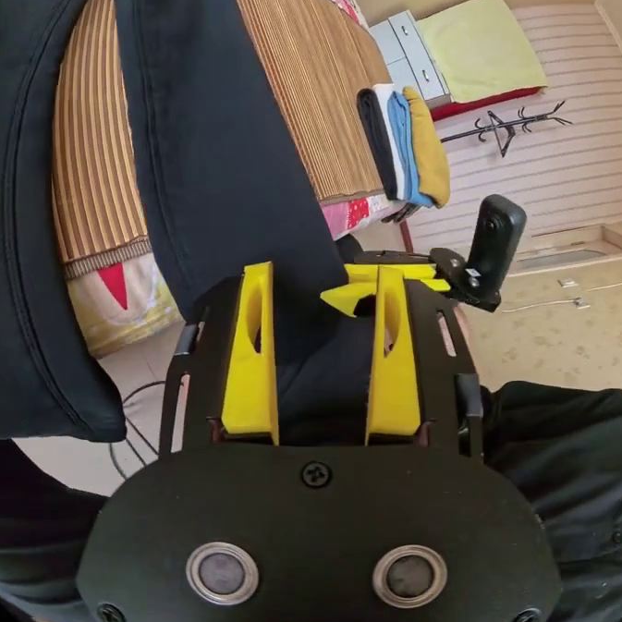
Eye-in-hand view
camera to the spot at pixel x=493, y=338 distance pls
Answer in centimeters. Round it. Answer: 103 centimeters.
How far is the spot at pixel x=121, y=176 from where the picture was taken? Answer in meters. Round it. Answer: 0.18 meters.
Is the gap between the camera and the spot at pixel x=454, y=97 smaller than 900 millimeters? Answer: No.
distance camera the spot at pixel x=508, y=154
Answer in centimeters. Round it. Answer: 160 centimeters.
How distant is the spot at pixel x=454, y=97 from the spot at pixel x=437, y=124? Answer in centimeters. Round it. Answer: 35 centimeters.
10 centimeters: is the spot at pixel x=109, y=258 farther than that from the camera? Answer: Yes.
